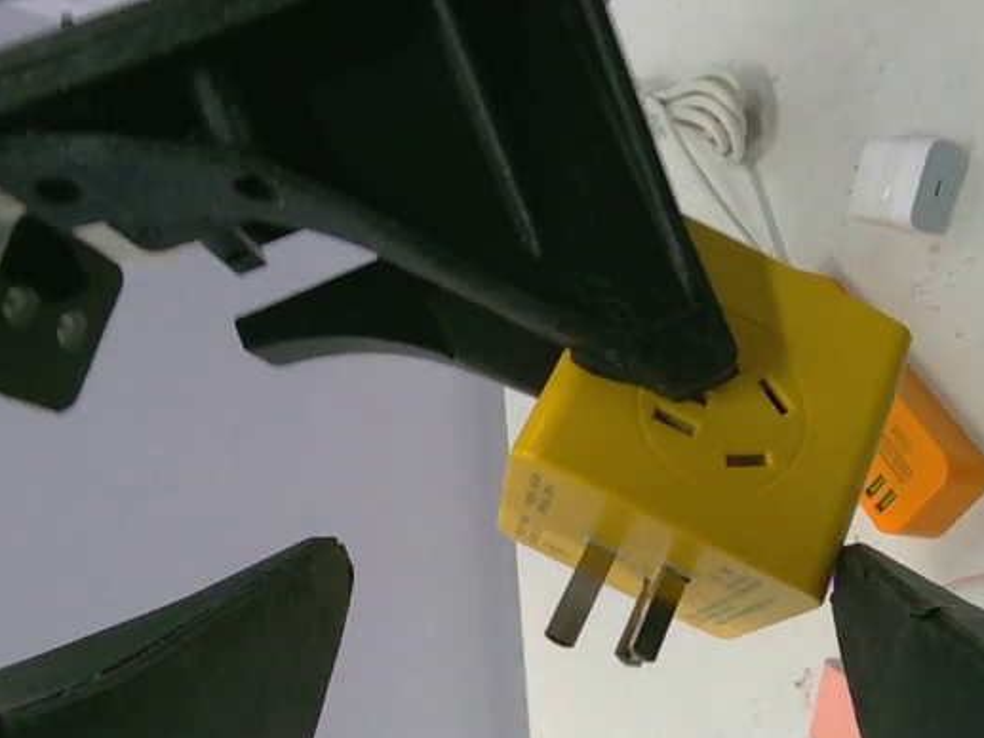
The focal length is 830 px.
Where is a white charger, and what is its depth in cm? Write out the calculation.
Pixel: (908, 183)
Edges: (859, 168), (958, 193)
Size in pixels = √((958 − 859)² + (193 − 168)²) = 102 px
True size ≈ 4.9 cm
Depth = focal length × true size / size in pixels = 830 × 4.9 / 102 = 39.9 cm
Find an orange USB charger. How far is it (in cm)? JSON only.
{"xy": [925, 466], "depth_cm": 36.0}
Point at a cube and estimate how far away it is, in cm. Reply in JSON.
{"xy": [708, 455], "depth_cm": 14.0}
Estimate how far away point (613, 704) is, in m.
0.62
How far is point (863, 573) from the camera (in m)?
0.13
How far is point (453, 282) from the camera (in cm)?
13.5
